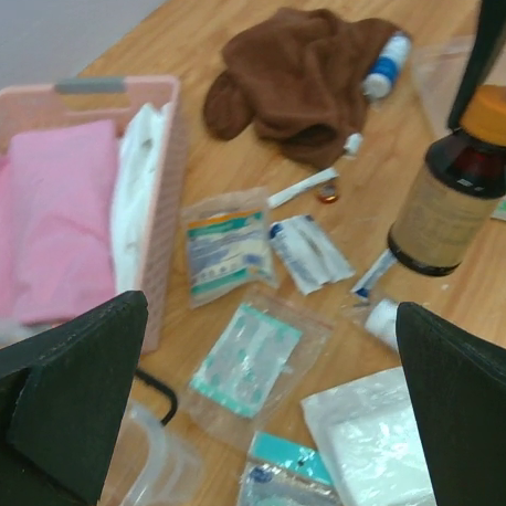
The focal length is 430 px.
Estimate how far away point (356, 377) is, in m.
0.37
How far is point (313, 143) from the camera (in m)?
0.49
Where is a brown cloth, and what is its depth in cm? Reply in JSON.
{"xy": [294, 74], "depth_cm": 53.9}
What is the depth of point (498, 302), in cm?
39.0
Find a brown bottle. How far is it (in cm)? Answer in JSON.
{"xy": [464, 177], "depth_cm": 20.1}
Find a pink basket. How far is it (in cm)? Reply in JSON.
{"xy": [17, 109], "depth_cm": 48.1}
